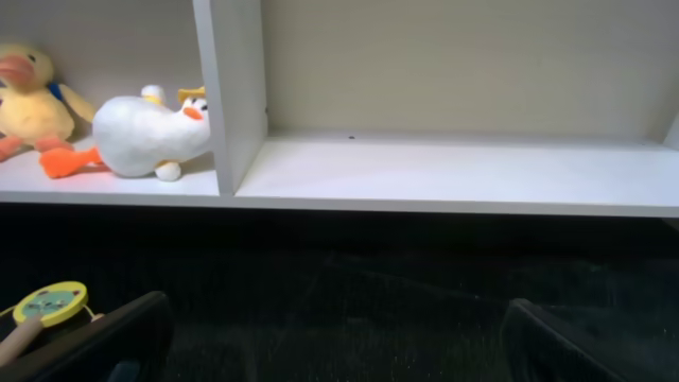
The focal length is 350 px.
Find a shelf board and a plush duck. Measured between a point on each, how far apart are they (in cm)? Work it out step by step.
Shelf board: pixel (522, 175), depth ≈ 35.7 cm
Plush duck: pixel (150, 137), depth ≈ 31.4 cm
Gap in the image plane ≈ 36.2 cm
Depth gap = 35.7 - 31.4 = 4.3 cm
Distance = √(gap in the image plane² + depth gap²) = √(36.2² + 4.3²) = 36.5 cm
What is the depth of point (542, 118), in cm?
45.3
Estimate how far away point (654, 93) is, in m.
0.435
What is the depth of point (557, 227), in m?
0.433
